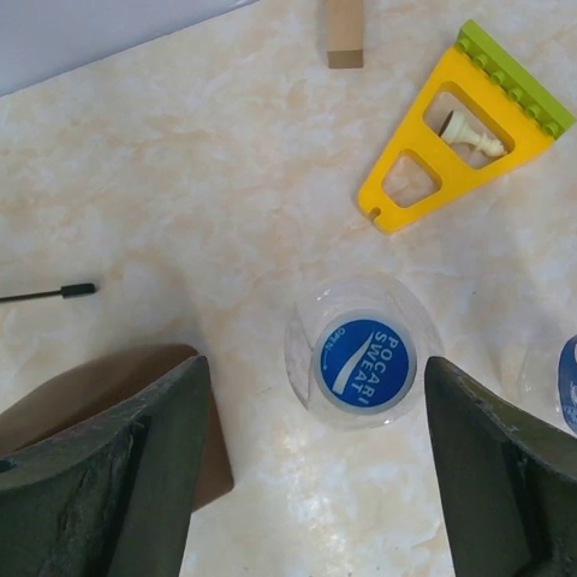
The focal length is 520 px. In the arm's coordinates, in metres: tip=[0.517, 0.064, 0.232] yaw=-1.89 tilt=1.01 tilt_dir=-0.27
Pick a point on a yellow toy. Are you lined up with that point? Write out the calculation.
Yellow toy: at (477, 72)
Where the gripper would land if it went straight down: (317, 363)
Error right in the picture: about 0.090 m
Error up in the picture: about 0.195 m
Picture right, in the arm's axes = (cos(yaw), sin(yaw)) = (cos(-1.89), sin(-1.89)) = (-0.314, -0.949)
Picture up, in the arm's axes = (-sin(yaw), cos(yaw)) = (0.949, -0.314)
Move = error right * picture right + error up * picture up = 0.090 * (-0.314, -0.949) + 0.195 * (0.949, -0.314) = (0.157, -0.147) m
Target = tip + move = (0.517, 0.064) + (0.157, -0.147) = (0.674, -0.083) m
Length of the move = sqrt(0.157^2 + (-0.147)^2) = 0.215 m
Lined up (within 0.02 m)? 0.215 >= 0.02, so no
